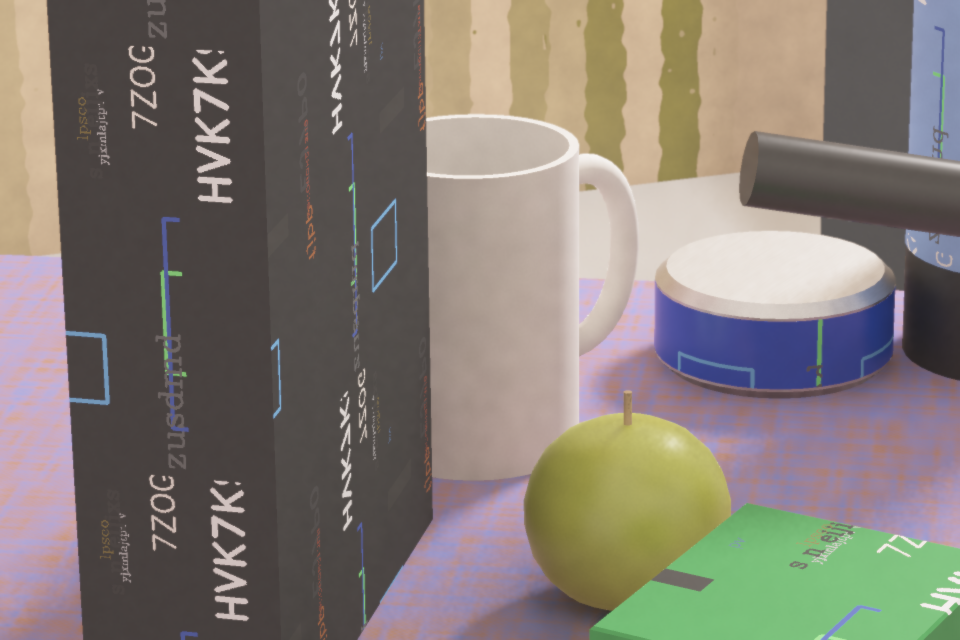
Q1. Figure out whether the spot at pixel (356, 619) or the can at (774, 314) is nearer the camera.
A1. The spot at pixel (356, 619)

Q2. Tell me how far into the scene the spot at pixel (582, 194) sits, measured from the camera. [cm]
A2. Approx. 410.9 cm

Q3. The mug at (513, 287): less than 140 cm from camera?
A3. Yes

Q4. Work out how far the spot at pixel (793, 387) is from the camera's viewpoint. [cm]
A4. Approx. 115.4 cm

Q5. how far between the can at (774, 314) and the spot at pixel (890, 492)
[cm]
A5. Approx. 9.2 cm

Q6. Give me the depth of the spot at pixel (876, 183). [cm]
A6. Approx. 95.9 cm

